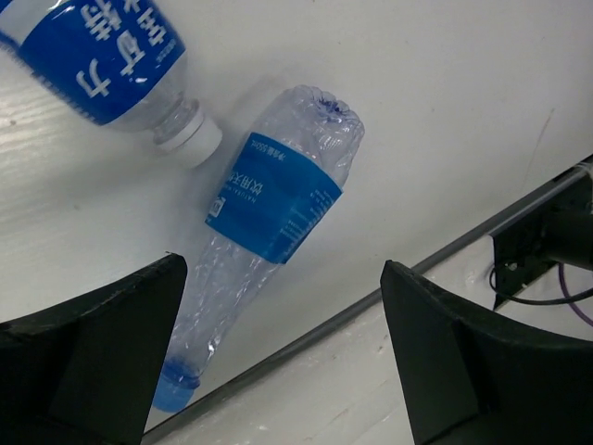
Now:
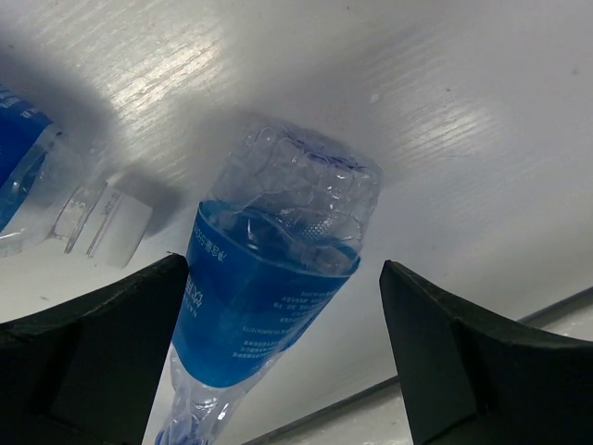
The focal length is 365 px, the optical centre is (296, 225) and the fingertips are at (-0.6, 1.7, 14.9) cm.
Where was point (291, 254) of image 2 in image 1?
[322, 164]
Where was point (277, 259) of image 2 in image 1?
[319, 165]
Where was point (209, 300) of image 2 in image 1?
[269, 190]
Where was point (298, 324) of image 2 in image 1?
[314, 221]
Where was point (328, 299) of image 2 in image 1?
[330, 206]
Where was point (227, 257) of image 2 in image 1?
[287, 157]
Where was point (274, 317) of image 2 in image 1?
[308, 205]
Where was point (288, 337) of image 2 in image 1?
[306, 231]
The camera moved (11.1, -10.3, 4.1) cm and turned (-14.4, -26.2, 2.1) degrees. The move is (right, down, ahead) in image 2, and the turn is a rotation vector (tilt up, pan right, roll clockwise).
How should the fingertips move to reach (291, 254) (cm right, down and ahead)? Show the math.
In image 1: (322, 164)
Lens distortion: small
Without the rotation = (322, 164) rotated by (14.4, 26.2, -2.1) degrees = (516, 38)
Shift in x = 516 − 291 = 225 px
Pixels from centre = 516 − 296 = 220 px
Depth = (focal length × move right − pixels from centre × move ahead) ÷ shift = (365 × 11.1 − 220 × 4.1) ÷ 225 = (4051.5 − 902) ÷ 225 = 3149.5 ÷ 225 = 14.0 cm
Right of the camera = (x − centre x) × depth ÷ focal length = (291 − 296) × 14.0 ÷ 365 = -0.2 cm
Down from the camera = (y − centre y) × depth ÷ focal length = (254 − 225) × 14.0 ÷ 365 = 1.1 cm
From the fingertips = (right, down, depth) − fingertips = (-0.2, 1.1, 14.0) − (-0.6, 1.7, 14.9) = (0.4, -0.6, -0.9) cm
Would the fingertips close on that exact spot? maybe
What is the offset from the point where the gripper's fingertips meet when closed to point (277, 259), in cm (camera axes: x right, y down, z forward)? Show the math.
In image 1: (319, 165)
Lens distortion: small
Without the rotation = (319, 165) rotated by (14.4, 26.2, -2.1) degrees = (512, 40)
Shift in x = 512 − 277 = 235 px
Pixels from centre = 512 − 296 = 216 px
Depth = (focal length × move right − pixels from centre × move ahead) ÷ shift = (365 × 11.1 − 216 × 4.1) ÷ 235 = (4051.5 − 885.6) ÷ 235 = 3165.9 ÷ 235 = 13.5 cm
Right of the camera = (x − centre x) × depth ÷ focal length = (277 − 296) × 13.5 ÷ 365 = -0.7 cm
Down from the camera = (y − centre y) × depth ÷ focal length = (259 − 225) × 13.5 ÷ 365 = 1.3 cm
From the fingertips = (right, down, depth) − fingertips = (-0.7, 1.3, 13.5) − (-0.6, 1.7, 14.9) = (-0.1, -0.4, -1.4) cm
Would the fingertips close on that exact spot? maybe
